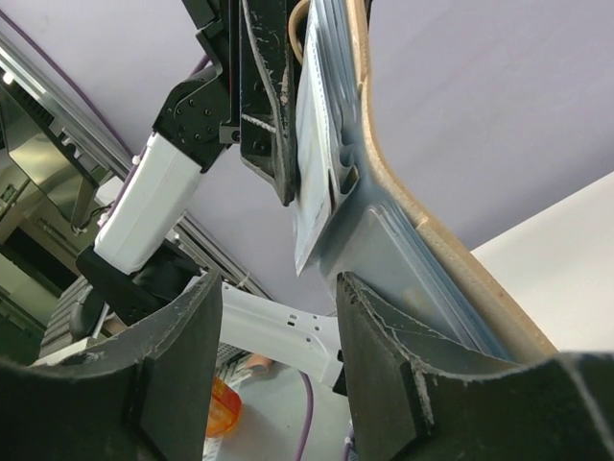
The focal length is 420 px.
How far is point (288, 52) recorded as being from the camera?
0.597ft

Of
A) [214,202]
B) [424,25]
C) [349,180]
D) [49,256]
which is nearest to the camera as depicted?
[349,180]

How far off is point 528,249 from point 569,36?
288 millimetres

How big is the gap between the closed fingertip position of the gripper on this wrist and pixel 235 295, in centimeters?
33.4

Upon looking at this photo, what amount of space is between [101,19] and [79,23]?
0.131 feet

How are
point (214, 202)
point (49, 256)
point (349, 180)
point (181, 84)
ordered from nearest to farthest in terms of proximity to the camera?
1. point (349, 180)
2. point (181, 84)
3. point (214, 202)
4. point (49, 256)

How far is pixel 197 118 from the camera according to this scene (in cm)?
30.7

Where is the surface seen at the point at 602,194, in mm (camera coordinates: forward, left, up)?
(582, -400, 49)

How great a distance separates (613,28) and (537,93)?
10.7 cm

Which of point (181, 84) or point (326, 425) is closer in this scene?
point (181, 84)

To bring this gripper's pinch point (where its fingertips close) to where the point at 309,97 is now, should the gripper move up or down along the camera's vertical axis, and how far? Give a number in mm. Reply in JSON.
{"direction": "up", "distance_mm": 61}

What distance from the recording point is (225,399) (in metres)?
0.78

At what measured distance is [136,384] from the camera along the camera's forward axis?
0.06m

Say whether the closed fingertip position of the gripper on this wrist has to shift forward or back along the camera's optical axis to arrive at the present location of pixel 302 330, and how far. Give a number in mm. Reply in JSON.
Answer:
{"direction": "forward", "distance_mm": 308}

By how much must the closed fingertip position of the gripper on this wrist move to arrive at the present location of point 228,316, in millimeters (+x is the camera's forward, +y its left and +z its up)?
(308, 77, -78)

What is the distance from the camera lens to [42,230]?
4511 mm

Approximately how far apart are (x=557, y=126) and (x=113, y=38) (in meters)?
0.69

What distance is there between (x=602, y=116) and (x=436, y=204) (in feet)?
0.83

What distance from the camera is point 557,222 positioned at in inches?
23.76

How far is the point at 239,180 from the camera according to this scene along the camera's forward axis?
0.73 metres

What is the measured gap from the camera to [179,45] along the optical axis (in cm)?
62.9

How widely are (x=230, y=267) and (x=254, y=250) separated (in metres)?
0.06

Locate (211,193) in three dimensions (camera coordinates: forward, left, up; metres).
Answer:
(0.755, 0.176, 0.068)

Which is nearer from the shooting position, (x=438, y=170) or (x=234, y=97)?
(x=234, y=97)

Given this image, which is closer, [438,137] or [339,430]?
[339,430]

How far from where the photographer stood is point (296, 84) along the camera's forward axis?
17.9 centimetres

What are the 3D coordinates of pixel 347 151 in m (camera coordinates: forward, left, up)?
(0.123, -0.012, 0.023)
